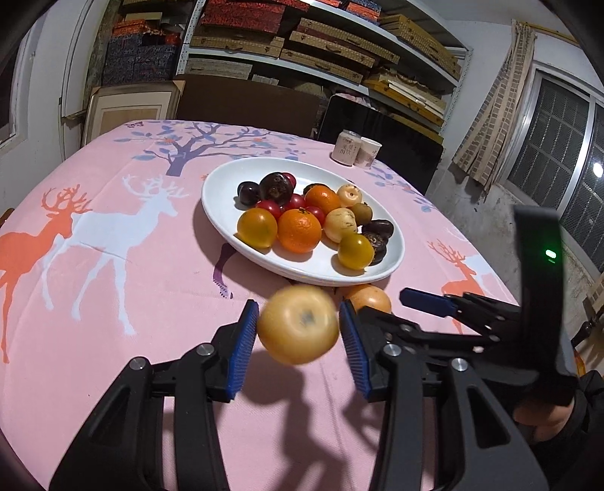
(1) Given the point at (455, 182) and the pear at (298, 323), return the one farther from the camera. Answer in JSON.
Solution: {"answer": "point at (455, 182)"}
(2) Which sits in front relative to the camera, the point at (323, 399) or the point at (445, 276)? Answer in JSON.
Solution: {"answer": "point at (323, 399)"}
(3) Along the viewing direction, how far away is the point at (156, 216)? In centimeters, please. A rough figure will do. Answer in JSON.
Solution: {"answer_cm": 22}
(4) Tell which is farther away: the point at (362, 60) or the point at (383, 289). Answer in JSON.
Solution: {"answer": "point at (362, 60)"}
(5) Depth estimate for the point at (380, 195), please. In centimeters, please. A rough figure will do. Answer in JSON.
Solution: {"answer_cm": 49}
